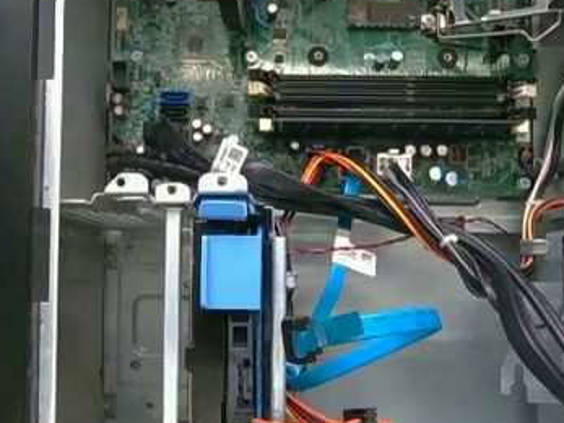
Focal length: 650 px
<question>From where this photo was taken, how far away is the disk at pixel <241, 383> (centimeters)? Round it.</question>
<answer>I'd say 23 cm.</answer>
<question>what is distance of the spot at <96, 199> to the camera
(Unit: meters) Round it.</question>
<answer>Maybe 0.23 m.</answer>
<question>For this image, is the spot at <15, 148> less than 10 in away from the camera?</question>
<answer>Yes.</answer>
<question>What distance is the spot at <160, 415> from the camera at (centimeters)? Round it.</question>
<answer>37 cm, roughly.</answer>
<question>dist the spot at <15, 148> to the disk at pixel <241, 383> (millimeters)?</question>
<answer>Looks like 112 mm.</answer>
